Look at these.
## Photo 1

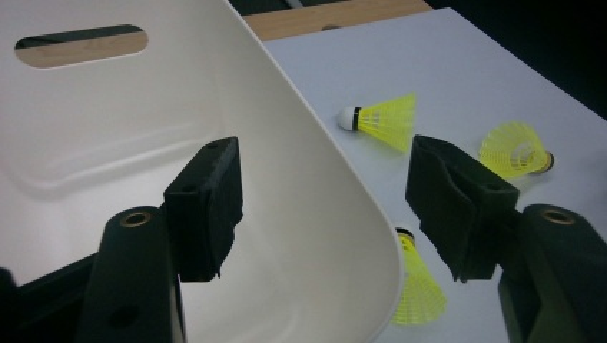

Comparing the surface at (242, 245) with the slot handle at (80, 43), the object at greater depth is the slot handle at (80, 43).
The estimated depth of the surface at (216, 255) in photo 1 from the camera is 0.08 metres.
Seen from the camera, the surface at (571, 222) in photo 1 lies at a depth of 0.07 metres.
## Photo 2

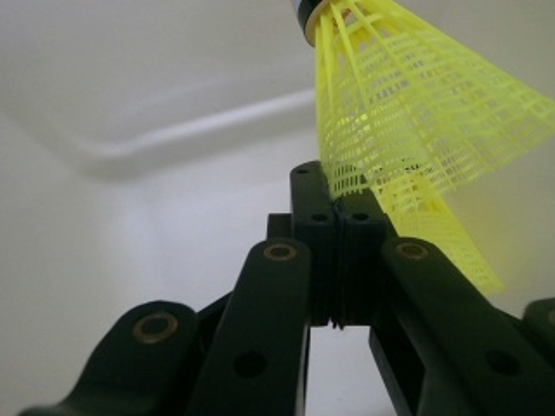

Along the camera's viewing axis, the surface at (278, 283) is 0.07 metres out.
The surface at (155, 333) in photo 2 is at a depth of 0.06 metres.
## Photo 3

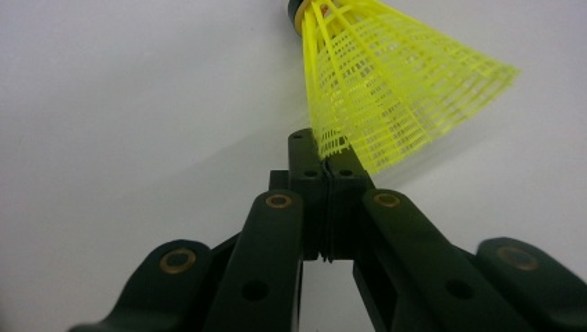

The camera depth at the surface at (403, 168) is 0.13 metres.
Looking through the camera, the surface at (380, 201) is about 0.08 metres away.
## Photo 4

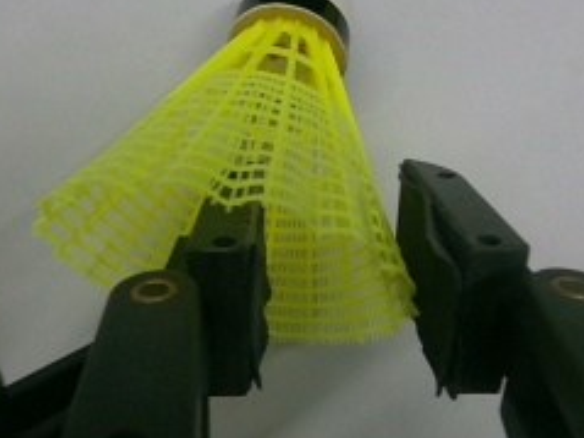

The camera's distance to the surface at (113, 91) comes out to 0.13 metres.
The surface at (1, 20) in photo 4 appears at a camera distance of 0.14 metres.
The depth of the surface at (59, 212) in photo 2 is 0.20 metres.
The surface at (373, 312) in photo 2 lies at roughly 0.09 metres from the camera.
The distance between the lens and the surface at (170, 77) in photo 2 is 0.19 metres.
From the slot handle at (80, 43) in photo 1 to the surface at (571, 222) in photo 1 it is 0.52 metres.
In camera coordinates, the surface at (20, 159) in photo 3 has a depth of 0.12 metres.
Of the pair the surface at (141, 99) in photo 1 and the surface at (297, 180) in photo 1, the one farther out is the surface at (141, 99) in photo 1.
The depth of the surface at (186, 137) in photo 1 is 0.31 metres.
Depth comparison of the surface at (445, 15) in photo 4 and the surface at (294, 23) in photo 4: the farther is the surface at (445, 15) in photo 4.
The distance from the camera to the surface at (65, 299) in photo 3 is 0.12 metres.
